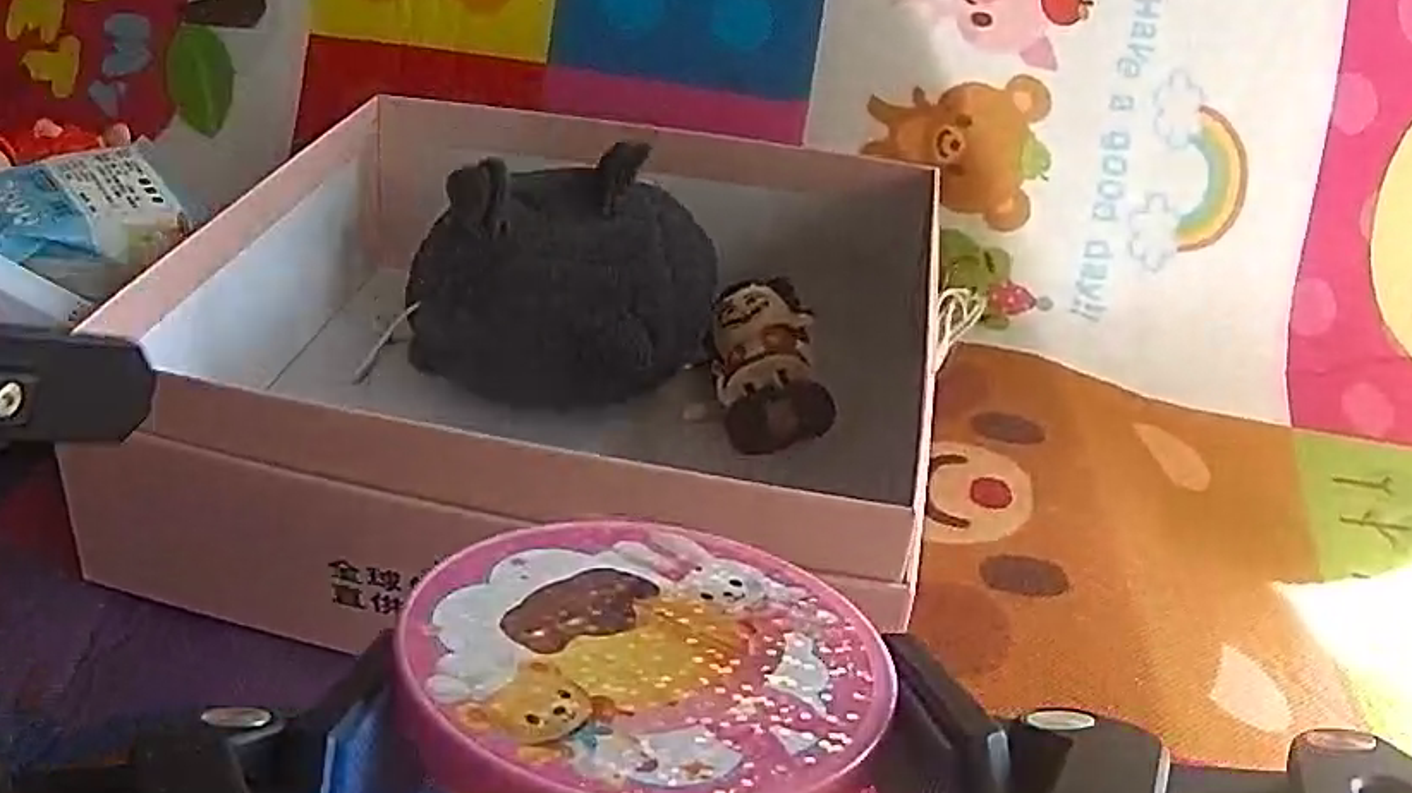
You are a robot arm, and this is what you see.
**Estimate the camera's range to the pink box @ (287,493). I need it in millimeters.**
273 mm

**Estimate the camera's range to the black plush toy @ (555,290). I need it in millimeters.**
350 mm

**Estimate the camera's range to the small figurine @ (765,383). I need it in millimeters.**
372 mm

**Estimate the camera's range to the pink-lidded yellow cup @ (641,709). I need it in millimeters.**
112 mm

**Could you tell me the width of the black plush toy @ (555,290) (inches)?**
3.5 in

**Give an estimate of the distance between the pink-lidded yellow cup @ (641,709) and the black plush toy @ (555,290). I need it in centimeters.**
24.4 cm

